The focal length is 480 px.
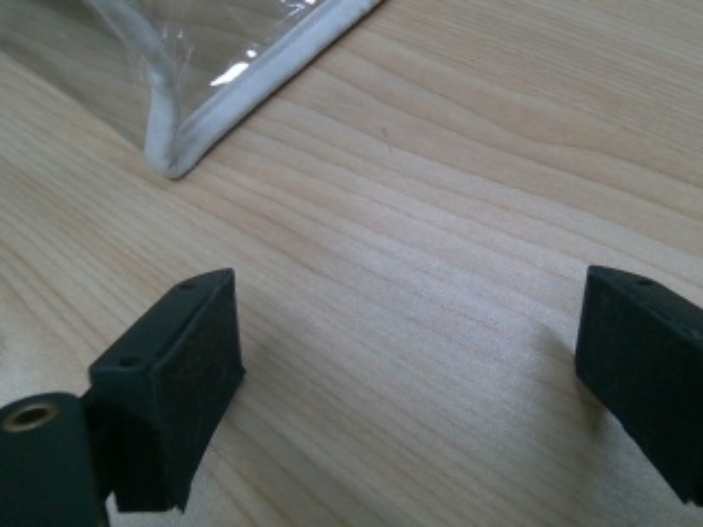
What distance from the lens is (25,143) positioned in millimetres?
139

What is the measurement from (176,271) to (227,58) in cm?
7.8

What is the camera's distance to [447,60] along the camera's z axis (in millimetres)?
152

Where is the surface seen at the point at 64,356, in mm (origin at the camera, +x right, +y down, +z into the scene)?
(-63, 21, 107)

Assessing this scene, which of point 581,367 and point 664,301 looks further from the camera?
point 581,367

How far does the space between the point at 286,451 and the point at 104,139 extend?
0.103 meters

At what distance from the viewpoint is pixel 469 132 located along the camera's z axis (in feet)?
0.449

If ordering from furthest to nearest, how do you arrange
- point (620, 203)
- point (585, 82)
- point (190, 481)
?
1. point (585, 82)
2. point (620, 203)
3. point (190, 481)

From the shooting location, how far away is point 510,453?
3.73 inches

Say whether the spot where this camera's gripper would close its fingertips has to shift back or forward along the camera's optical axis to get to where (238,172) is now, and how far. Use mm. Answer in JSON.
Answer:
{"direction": "forward", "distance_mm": 20}

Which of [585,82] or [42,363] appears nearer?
[42,363]

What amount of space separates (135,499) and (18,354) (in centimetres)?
6.5

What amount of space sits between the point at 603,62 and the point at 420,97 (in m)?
0.062

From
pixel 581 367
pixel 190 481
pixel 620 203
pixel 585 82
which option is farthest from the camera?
pixel 585 82

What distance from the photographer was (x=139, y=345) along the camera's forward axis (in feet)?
0.210

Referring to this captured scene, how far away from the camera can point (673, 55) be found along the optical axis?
15.0 centimetres

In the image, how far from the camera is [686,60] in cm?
14.9

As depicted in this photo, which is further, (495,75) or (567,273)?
(495,75)

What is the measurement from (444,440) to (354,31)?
13.2 cm

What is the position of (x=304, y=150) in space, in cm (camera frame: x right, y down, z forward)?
(-1.3, -3.2, 13.5)

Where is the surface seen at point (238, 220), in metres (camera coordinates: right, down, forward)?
(-0.029, -0.011, 0.124)

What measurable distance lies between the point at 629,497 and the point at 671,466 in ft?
0.098

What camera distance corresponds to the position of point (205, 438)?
74 millimetres

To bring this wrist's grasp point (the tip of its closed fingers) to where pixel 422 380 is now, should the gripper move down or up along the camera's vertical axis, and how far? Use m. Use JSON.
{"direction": "down", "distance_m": 0.019}

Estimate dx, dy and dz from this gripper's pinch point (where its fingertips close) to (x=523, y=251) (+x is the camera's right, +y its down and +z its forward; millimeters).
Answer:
(30, -9, 5)

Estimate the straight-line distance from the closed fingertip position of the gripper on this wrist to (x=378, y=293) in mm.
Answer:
6

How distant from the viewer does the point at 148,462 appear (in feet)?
0.201
